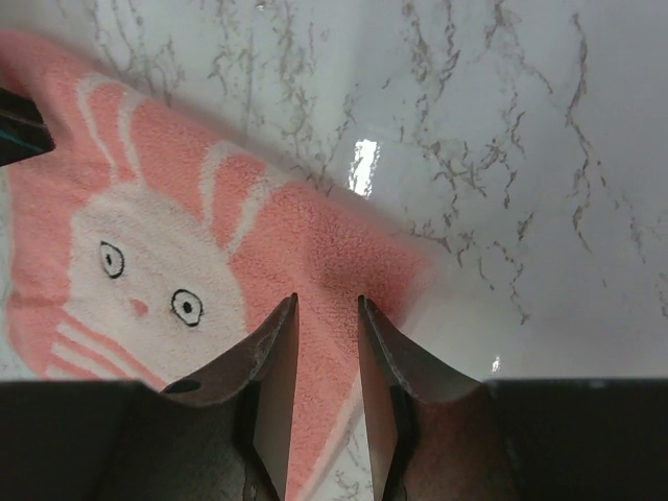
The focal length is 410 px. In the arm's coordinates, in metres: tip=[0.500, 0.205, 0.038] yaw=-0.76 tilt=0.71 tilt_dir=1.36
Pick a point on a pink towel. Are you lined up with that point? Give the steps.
Pink towel: at (161, 239)
Going straight down, the gripper lands at: (343, 293)
Offset right in the picture: about -0.098 m
Offset up in the picture: about 0.012 m
Picture right, in the arm's axes = (cos(yaw), sin(yaw)) = (cos(-0.76), sin(-0.76)) = (0.725, -0.689)
Picture up, in the arm's axes = (-sin(yaw), cos(yaw)) = (0.689, 0.725)
Move = offset right * picture right + offset up * picture up = -0.098 * (0.725, -0.689) + 0.012 * (0.689, 0.725) = (-0.063, 0.076) m
Goal = tip + move = (0.500, 0.205) + (-0.063, 0.076) = (0.437, 0.281) m
Length of the move = sqrt((-0.063)^2 + 0.076^2) = 0.099 m
Lined up (within 0.02 m)? 0.099 >= 0.02, so no
